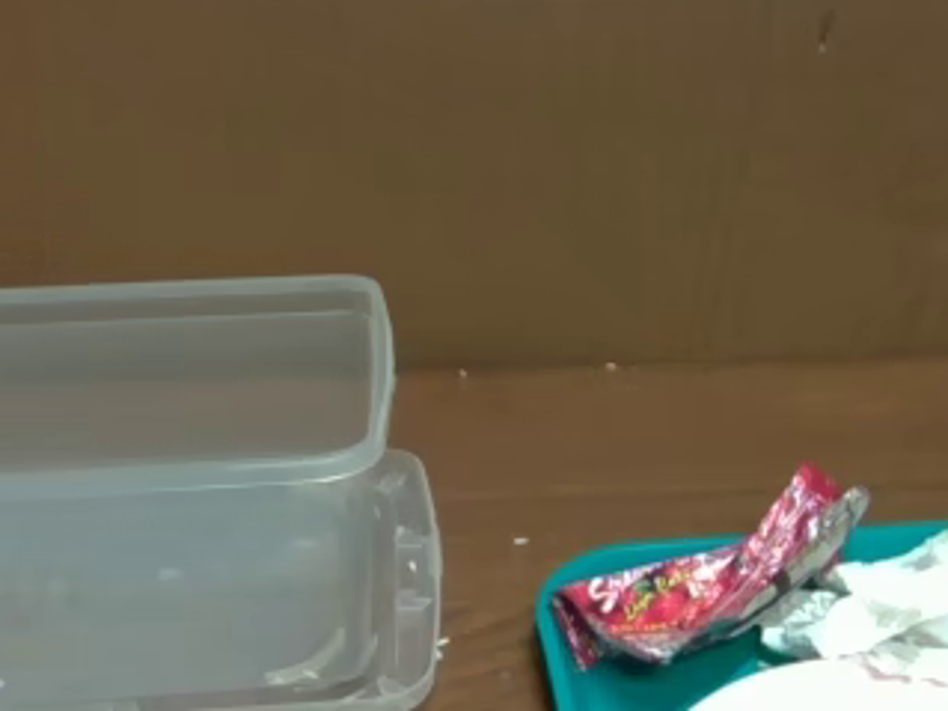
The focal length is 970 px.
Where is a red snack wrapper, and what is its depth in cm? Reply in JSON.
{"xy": [658, 611], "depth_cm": 36.4}
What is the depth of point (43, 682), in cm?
35.9
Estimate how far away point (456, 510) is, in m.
0.470
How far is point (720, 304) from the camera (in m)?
0.607
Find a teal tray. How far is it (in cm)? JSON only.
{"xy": [619, 700], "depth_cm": 34.9}
